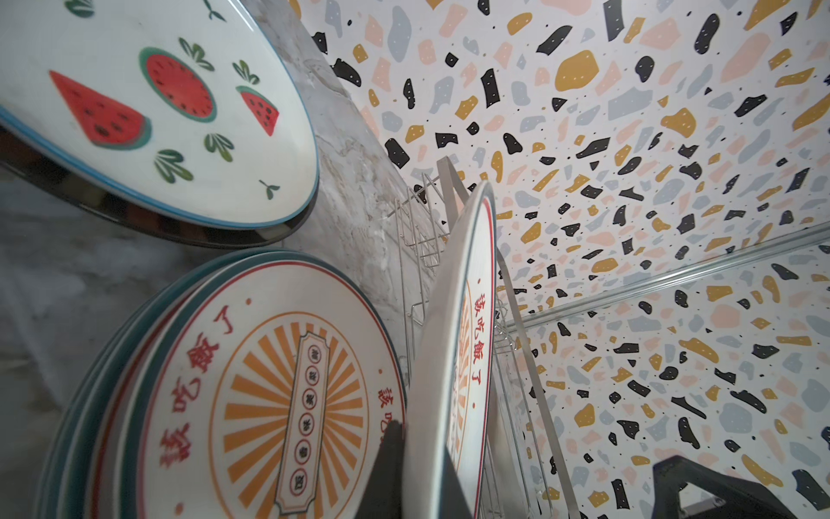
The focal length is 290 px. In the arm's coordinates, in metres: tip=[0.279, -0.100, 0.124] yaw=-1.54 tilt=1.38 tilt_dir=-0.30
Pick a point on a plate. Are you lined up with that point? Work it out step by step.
Plate: pixel (269, 395)
Spot straight below the gripper: (235, 471)
Error right in the picture ≈ 0.006 m
Error up in the picture ≈ 0.033 m
Picture right, in the arm's axes = (cos(yaw), sin(yaw)) = (cos(-1.54), sin(-1.54)) = (0.031, -1.000)
Picture up, in the arm's axes = (-sin(yaw), cos(yaw)) = (1.000, 0.031)
Move = error right · picture right + error up · picture up = 0.006 · (0.031, -1.000) + 0.033 · (1.000, 0.031) = (0.033, -0.005) m
Target = tip + move = (0.279, -0.100) + (0.033, -0.005) = (0.312, -0.105) m
Distance to move = √(0.033² + (-0.005)²) = 0.033 m
Lined up (within 0.02 m)? 0.033 ≥ 0.02, so no
